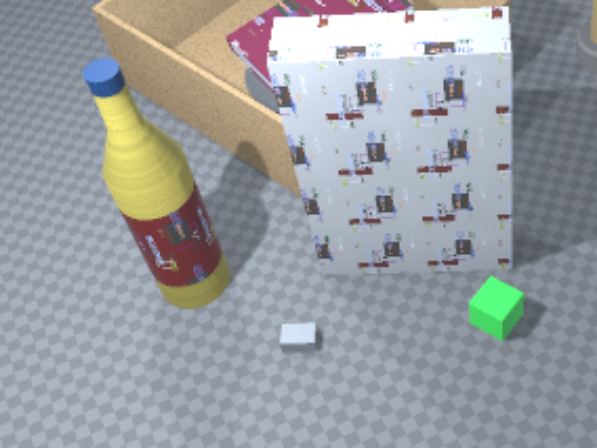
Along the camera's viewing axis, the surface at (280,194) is 109.2 centimeters out.
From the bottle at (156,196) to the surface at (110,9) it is 39.6 centimeters.
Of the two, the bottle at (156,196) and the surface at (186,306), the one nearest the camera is the bottle at (156,196).
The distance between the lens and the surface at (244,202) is 109.3 centimeters.
